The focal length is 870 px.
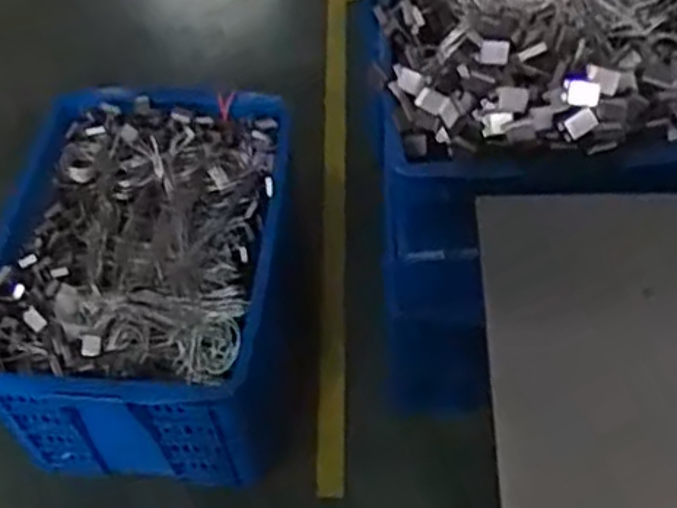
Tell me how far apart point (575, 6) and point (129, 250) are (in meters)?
0.828

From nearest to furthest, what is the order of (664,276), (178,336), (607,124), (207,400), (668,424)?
(668,424), (664,276), (607,124), (207,400), (178,336)

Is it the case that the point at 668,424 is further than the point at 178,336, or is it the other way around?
the point at 178,336

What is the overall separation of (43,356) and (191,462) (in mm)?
305

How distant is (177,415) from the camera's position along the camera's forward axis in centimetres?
128.5

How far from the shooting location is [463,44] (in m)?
1.036

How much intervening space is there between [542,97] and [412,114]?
0.508 feet

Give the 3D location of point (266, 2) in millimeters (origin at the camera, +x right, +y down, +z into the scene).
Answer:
(-190, -655, 2299)

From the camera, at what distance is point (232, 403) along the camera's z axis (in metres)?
1.252

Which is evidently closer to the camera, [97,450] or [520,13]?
[520,13]

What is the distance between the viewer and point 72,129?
159.0 centimetres

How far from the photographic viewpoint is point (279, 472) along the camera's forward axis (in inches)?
57.73

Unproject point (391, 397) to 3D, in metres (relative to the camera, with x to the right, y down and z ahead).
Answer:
(0.090, 0.244, 1.471)

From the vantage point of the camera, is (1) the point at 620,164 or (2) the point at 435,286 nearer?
(1) the point at 620,164

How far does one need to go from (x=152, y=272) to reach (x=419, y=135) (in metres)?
0.596

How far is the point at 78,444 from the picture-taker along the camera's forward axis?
1415 mm

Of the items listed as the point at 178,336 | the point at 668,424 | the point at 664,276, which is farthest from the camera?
the point at 178,336

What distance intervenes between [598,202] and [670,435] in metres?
0.232

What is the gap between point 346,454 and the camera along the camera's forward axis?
4.947ft

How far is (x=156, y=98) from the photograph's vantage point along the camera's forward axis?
1.535m

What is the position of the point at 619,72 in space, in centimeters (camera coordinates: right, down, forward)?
(31.5, -20.3, 99.9)

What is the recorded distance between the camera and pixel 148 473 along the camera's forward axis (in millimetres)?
1513

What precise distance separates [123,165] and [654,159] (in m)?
0.916
